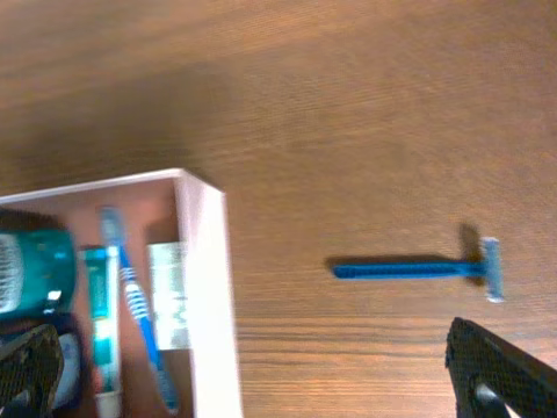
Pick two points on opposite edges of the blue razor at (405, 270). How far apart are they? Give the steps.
Physical size: about 12.0 cm
Endpoints: (332, 270), (500, 270)
Size in the image = 500 - 332 = 168 px
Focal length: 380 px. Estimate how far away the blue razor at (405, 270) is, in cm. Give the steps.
Depth = focal length * physical size / size in the image = 380 * 12.0 / 168 = 27.1 cm
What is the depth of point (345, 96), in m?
0.319
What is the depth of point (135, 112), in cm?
37.0
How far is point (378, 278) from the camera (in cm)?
29.2
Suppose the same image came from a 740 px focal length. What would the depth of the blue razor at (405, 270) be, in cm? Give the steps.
Depth = focal length * physical size / size in the image = 740 * 12.0 / 168 = 52.9 cm
